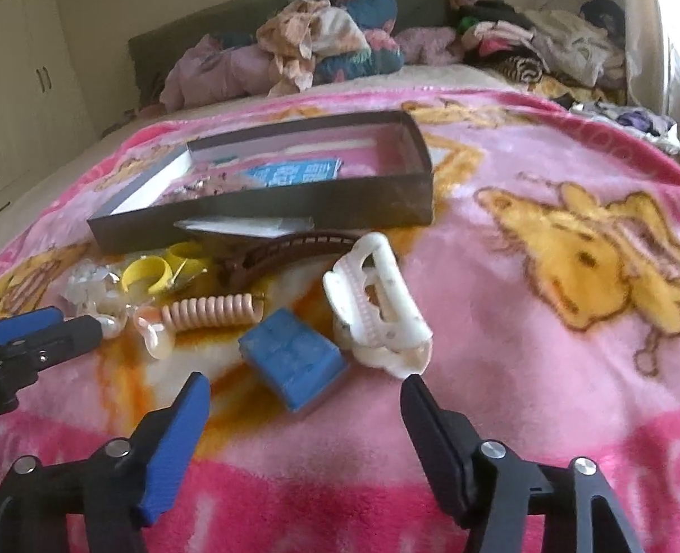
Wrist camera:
Depth of the spot at pixel [87, 114] from the viewer? (Unit: cm) Format: JSON
=> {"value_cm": 211.5}
Is the spot at pixel [365, 63] at a shallower depth than the spot at pixel [304, 520]? Format: JSON
=> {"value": false}
Determine whether the spot at pixel [83, 341] is positioned at a distance of less than 10 cm from the camera. Format: JSON
=> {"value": false}
Figure out whether the spot at pixel [147, 480] or the spot at pixel [482, 39] is nearer the camera. Format: JSON
=> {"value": "spot at pixel [147, 480]"}
Please tell me the depth of the spot at pixel [302, 287] as seen from the camera. (Unit: cm) Format: JSON
=> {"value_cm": 20.1}
How far is the spot at pixel [482, 39] away from the spot at pixel [83, 341]? (Unit: cm) Format: JSON
=> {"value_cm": 175.4}
